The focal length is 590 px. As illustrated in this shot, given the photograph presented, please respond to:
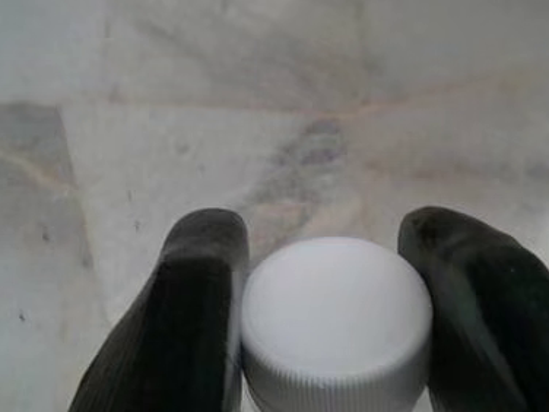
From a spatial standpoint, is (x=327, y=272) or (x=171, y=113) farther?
(x=171, y=113)

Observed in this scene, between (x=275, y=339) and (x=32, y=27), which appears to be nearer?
(x=275, y=339)

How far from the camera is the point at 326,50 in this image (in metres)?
0.744

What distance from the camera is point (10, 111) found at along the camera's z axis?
2.236 feet

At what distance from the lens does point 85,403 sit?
61 mm

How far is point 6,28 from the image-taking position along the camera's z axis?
0.697 meters

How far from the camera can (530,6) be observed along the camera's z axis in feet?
2.750

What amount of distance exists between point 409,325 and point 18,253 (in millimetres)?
661

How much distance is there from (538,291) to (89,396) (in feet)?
0.168

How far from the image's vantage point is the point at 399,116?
74.5cm

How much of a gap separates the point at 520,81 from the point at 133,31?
51.3 cm

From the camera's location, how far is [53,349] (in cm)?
65.2

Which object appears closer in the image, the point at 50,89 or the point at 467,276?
the point at 467,276

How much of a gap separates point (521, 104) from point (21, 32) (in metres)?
0.647

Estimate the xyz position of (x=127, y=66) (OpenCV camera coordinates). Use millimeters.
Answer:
(-180, -170, 706)

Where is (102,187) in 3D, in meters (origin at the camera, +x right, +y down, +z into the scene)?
(-0.202, -0.021, 0.681)

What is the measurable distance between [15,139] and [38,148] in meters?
0.030

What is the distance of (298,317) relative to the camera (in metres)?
0.080

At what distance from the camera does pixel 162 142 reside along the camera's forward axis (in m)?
0.697

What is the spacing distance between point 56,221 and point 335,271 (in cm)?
63.9

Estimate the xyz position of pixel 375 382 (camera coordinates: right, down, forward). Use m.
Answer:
(0.013, 0.022, 0.076)
